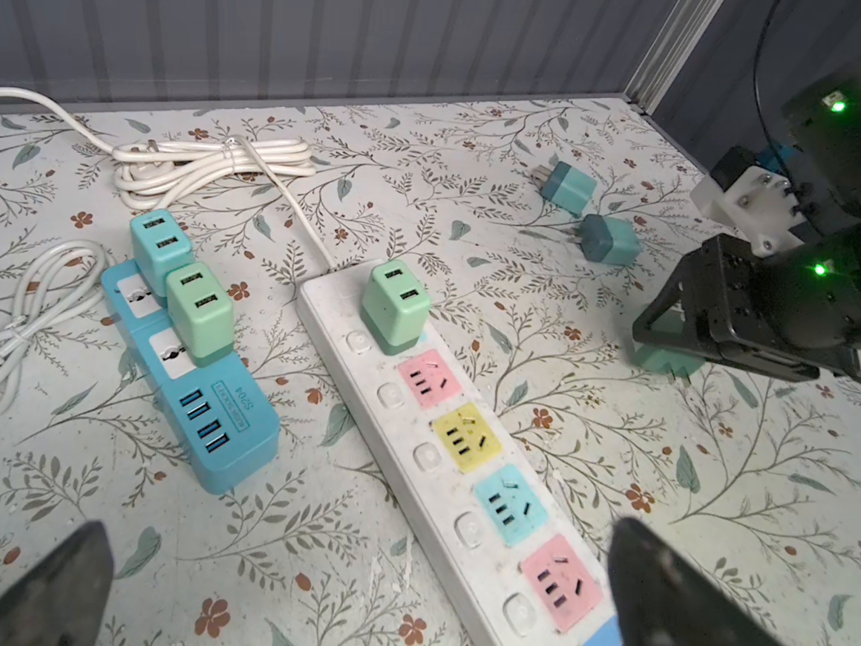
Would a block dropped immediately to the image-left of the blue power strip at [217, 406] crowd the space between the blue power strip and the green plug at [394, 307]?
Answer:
no
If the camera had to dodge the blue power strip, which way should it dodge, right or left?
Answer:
right
